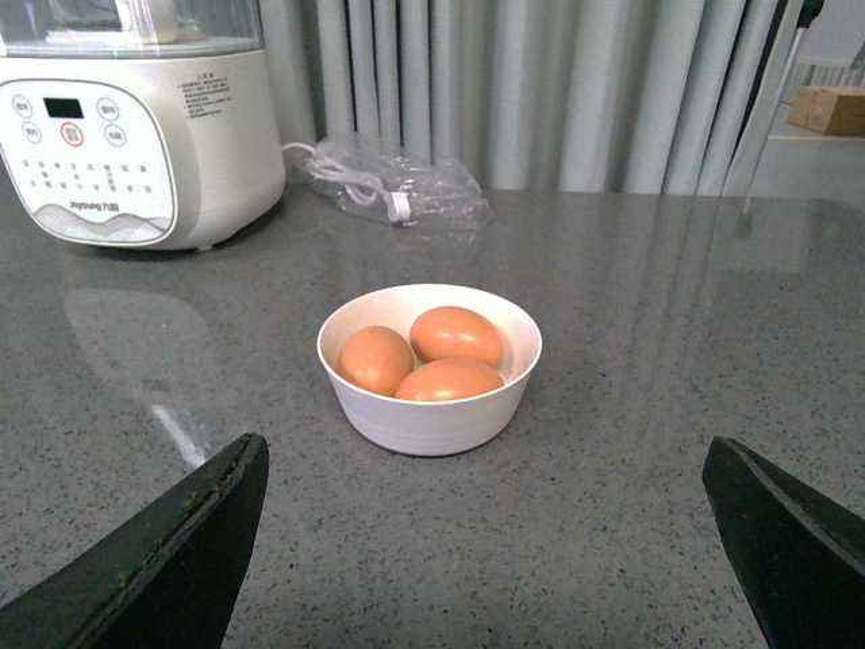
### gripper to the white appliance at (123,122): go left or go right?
left

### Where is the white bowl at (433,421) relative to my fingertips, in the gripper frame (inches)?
left: 0.3, down: 3.5, forward: 4.6

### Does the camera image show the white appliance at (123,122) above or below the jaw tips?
above

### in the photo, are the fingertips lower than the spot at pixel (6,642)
no

